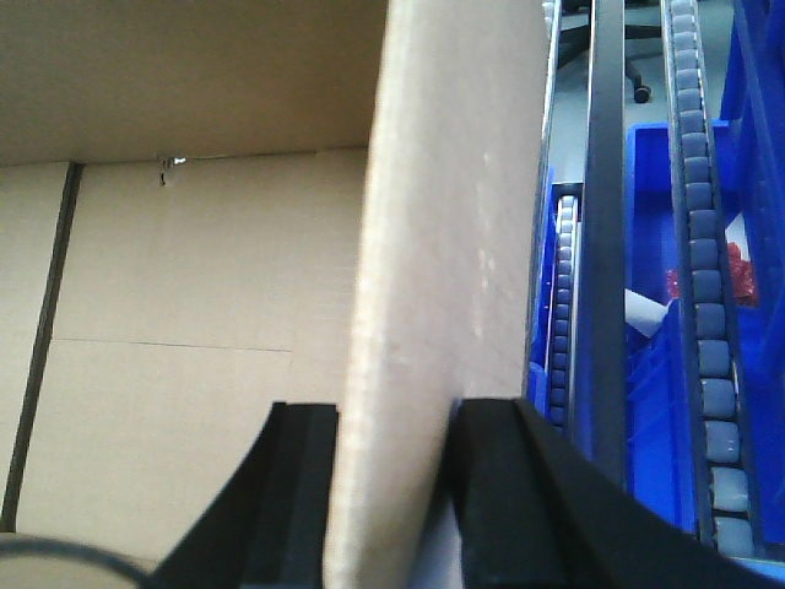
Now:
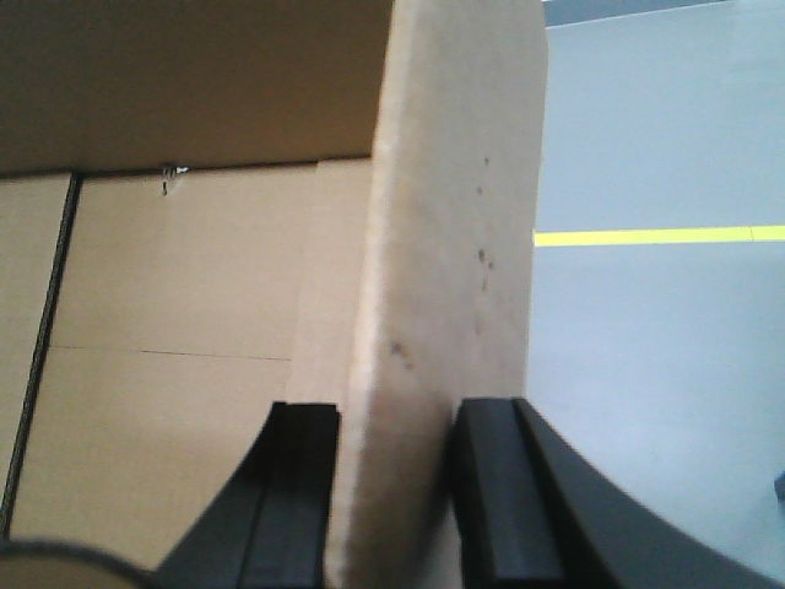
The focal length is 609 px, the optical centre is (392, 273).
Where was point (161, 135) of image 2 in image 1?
[163, 130]
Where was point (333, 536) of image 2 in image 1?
[331, 538]
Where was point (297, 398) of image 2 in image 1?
[297, 393]
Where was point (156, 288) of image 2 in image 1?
[158, 284]
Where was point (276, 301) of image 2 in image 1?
[278, 297]
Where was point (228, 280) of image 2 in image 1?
[230, 276]
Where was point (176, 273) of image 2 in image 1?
[178, 268]
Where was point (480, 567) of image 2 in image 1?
on the gripper
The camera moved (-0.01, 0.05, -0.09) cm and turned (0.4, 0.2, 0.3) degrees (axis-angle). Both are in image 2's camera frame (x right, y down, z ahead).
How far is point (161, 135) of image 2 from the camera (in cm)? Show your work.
Same point in image 1: (163, 130)
Lens distortion: small
Without the rotation = (163, 130) rotated by (-0.4, -0.2, -0.3) degrees = (160, 135)
Disparity in x = 160 − 161 = -1 px, too small to triangulate
Depth ≈ 35.8 cm
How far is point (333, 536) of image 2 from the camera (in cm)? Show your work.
Same point in image 1: (331, 538)
Lens distortion: small
Without the rotation = (331, 538) rotated by (-0.4, -0.2, -0.3) degrees = (330, 543)
Disparity in y = 543 − 536 = 7 px, too small to triangulate
Depth ≈ 7.5 cm
